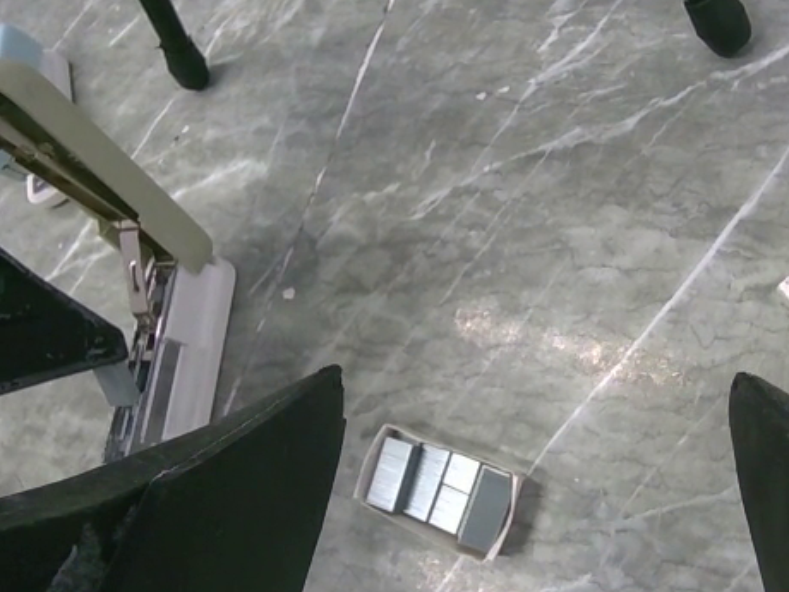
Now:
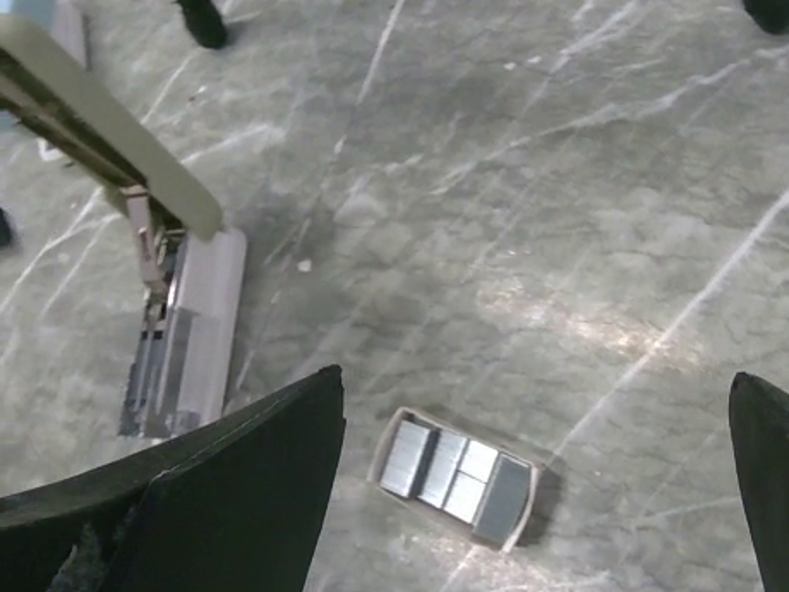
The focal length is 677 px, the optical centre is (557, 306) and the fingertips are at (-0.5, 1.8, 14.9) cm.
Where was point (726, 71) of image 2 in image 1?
[684, 93]
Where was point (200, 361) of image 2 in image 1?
[187, 391]
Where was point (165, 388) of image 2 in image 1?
[150, 418]
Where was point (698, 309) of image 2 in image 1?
[667, 318]
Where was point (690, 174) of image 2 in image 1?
[654, 190]
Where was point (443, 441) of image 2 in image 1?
[427, 456]
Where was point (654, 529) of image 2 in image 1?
[632, 531]
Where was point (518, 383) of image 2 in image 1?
[498, 396]
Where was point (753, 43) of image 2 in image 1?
[708, 66]
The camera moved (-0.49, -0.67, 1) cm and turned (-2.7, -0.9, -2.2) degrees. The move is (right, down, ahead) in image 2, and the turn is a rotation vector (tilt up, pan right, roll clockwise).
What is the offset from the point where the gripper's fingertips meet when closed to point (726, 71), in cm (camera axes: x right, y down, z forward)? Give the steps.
Match in image 1: (684, 93)
Lens distortion: small
With the camera's turn undone = (684, 93) rotated by (2.7, 0.9, 2.2) degrees = (706, 62)
Disparity in x = 706 - 726 = -20 px
Pixels from centre = 706 - 557 = 149 px
Depth = (focal length * move right - pixels from centre * move ahead) / disparity = (677 * (-0.49) - 149 * 1) / (-20) = (-331.73 - 149) / (-20) = -480.73 / (-20) = 24.0 cm
Right of the camera = (x - centre x) * depth / focal length = (726 - 557) * 24.0 / 677 = 6.0 cm
Down from the camera = (y - centre y) * depth / focal length = (71 - 306) * 24.0 / 677 = -8.3 cm
From the fingertips = (right, down, depth) - fingertips = (6.0, -8.3, 24.0) - (-0.5, 1.8, 14.9) = (6.5, -10.1, 9.1) cm
Would closing now pinch that exact spot? no
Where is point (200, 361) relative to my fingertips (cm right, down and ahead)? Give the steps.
Match in image 1: (187, 391)
Lens distortion: small
With the camera's turn undone = (187, 391) rotated by (2.7, 0.9, 2.2) degrees = (200, 344)
Disparity in y = 344 - 361 = -17 px
Pixels from centre = 344 - 306 = 38 px
Depth = (focal length * move down - pixels from centre * move ahead) / disparity = (677 * (-0.67) - 38 * 1) / (-17) = (-453.59 - 38) / (-17) = -491.59 / (-17) = 28.9 cm
Right of the camera: about -15.4 cm
Down from the camera: about 2.4 cm
From the fingertips = (right, down, depth) - fingertips = (-15.4, 2.4, 28.9) - (-0.5, 1.8, 14.9) = (-14.9, 0.6, 14.0) cm
Would closing now pinch that exact spot? no
